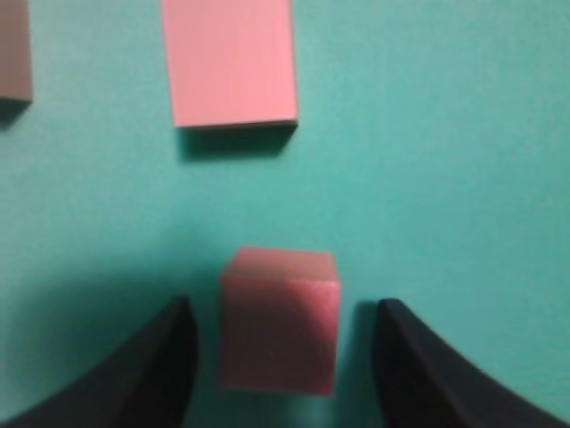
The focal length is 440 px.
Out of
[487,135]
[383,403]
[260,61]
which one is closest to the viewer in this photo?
[383,403]

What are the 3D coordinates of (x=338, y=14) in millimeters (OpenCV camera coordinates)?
(15, -53, 128)

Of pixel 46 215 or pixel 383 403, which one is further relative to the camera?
pixel 46 215

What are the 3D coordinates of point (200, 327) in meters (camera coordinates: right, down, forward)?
(-0.019, 0.028, 0.096)

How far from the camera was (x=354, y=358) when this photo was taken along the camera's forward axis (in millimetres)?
99

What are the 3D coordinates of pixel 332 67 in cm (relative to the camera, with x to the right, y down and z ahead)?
(1.4, -3.9, 13.0)

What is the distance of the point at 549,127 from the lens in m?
0.130

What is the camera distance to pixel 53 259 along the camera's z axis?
138 millimetres

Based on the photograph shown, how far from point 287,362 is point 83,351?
0.075 metres

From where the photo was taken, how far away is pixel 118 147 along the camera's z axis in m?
0.133

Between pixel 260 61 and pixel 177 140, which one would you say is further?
pixel 177 140

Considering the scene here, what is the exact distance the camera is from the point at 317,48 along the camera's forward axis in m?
0.130

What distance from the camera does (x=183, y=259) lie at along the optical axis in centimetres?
13.7

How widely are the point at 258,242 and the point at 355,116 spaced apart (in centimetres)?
4.9

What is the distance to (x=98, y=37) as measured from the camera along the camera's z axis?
129 mm

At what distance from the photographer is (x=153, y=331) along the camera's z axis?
97 millimetres

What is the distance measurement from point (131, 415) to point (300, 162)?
0.084m

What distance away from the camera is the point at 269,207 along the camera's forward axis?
0.439 feet

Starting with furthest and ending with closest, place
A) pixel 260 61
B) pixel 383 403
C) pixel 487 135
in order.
1. pixel 487 135
2. pixel 260 61
3. pixel 383 403

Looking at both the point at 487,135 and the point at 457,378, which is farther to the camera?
the point at 487,135

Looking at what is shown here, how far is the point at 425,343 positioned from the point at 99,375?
0.064 m

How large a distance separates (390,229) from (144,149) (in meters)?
0.079

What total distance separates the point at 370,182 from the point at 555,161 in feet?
0.178
